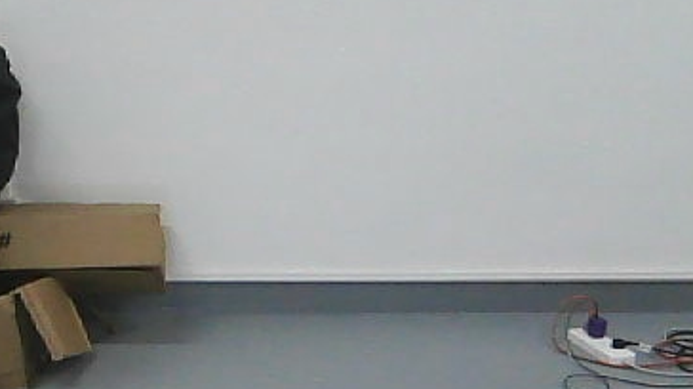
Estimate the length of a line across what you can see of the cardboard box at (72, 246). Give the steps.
Physical size ≈ 23.4 cm
Edge pixels: (72, 204), (72, 290)
Size in pixels = 290 - 204 = 86 px
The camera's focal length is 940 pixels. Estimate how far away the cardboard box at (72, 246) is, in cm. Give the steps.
Distance from the camera = focal length × physical size / size in pixels = 940 × 23.4 / 86 = 255.8 cm
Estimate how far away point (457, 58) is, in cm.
256.9
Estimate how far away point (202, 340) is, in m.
2.64
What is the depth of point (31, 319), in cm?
234.6
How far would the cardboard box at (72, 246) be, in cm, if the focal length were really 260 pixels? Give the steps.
Distance from the camera = focal length × physical size / size in pixels = 260 × 23.4 / 86 = 70.7 cm
